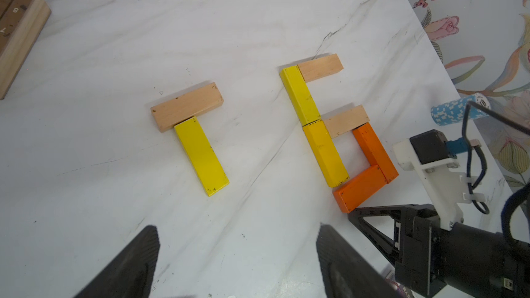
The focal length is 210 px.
Q: open gripper how much for the yellow plank at pixel (189, 131)?
[A] 2.9 cm
[B] 5.5 cm
A: [A] 2.9 cm
Q: open gripper how much for the beige plank at pixel (201, 100)?
[A] 4.4 cm
[B] 2.9 cm
[C] 6.8 cm
A: [B] 2.9 cm
Q: Where along the depth axis is the yellow plank at pixel (189, 131), counting from the camera?
[A] 25.6 cm
[B] 48.6 cm
A: [A] 25.6 cm
Q: Compute the depth of the beige plank at pixel (201, 100) in camera coordinates.
[A] 51.2 cm
[B] 27.1 cm
[C] 96.7 cm
A: [B] 27.1 cm
Q: Estimate the actual length of the yellow plank at pixel (189, 131).
[A] 18.7 cm
[B] 8.9 cm
A: [B] 8.9 cm
Q: Check the length of the beige plank at pixel (201, 100).
[A] 19.8 cm
[B] 8.8 cm
[C] 13.2 cm
A: [B] 8.8 cm
